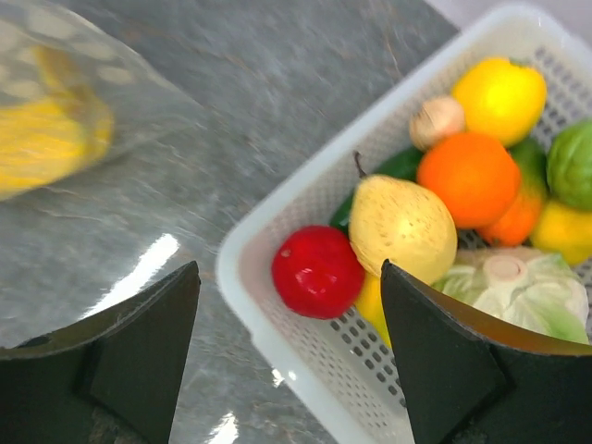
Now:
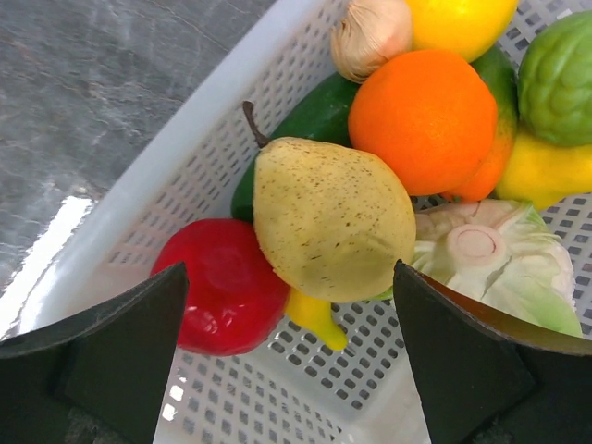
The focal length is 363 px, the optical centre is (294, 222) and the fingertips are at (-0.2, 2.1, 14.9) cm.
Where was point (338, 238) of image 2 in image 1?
[404, 232]
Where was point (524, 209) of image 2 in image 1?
[551, 255]
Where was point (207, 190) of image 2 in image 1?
[318, 209]
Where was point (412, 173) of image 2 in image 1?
[457, 208]
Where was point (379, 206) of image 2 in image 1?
[432, 217]
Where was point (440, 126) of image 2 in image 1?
[477, 179]
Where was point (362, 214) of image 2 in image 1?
[420, 219]
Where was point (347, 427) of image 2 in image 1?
[396, 422]
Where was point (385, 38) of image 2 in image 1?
[445, 124]
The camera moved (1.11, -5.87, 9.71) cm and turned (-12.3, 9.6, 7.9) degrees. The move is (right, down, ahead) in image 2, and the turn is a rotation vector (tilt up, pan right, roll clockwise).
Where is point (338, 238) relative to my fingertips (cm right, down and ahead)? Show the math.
Same point in image 1: (404, 232)
Lens distortion: small
Corrected for the turn = (404, 232) rotated by (12.3, -9.6, -7.9) degrees = (337, 143)
Parallax in y = 143 - 238 = -95 px
Pixels from centre = 143 - 222 = -79 px
Depth = (focal length * move down - pixels from centre * move ahead) / parallax = (363 * (-5.87) - (-79) * 9.71) / (-95) = (-2130.81 - (-767.09)) / (-95) = -1363.72 / (-95) = 14.4 cm
Right of the camera = (x - centre x) * depth / focal length = (338 - 294) * 14.4 / 363 = 1.7 cm
Down from the camera = (y - centre y) * depth / focal length = (238 - 222) * 14.4 / 363 = 0.6 cm
Offset = (right, down, depth) - fingertips = (1.7, 0.6, 14.4) - (-0.2, 2.1, 14.9) = (1.9, -1.5, -0.5) cm
Between the fingers? maybe
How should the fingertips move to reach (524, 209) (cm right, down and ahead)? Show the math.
Same point in image 1: (551, 255)
Lens distortion: small
Corrected for the turn = (551, 255) rotated by (12.3, -9.6, -7.9) degrees = (468, 149)
Parallax in y = 149 - 209 = -60 px
Pixels from centre = 149 - 222 = -73 px
Depth = (focal length * move down - pixels from centre * move ahead) / parallax = (363 * (-5.87) - (-73) * 9.71) / (-60) = (-2130.81 - (-708.83)) / (-60) = -1421.98 / (-60) = 23.7 cm
Right of the camera ≈ 15.2 cm
Down from the camera ≈ -0.9 cm
Offset = (right, down, depth) - fingertips = (15.2, -0.9, 23.7) - (-0.2, 2.1, 14.9) = (15.4, -3.0, 8.8) cm
Between the fingers? no
